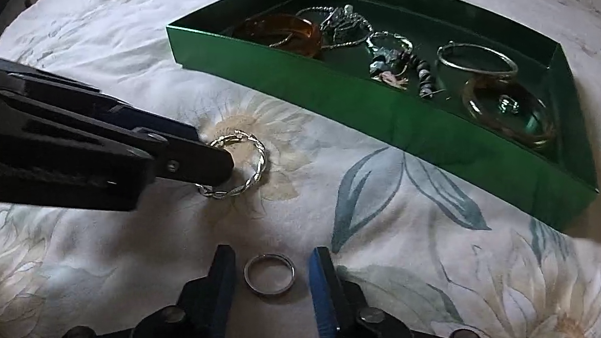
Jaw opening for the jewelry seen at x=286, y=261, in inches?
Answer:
0.8 in
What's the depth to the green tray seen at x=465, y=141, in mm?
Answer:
130 mm
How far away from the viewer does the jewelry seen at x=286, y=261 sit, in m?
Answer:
0.122 m
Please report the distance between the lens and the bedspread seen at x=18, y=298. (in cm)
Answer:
11.2 cm
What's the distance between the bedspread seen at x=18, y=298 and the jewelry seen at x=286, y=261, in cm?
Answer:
13.8 cm
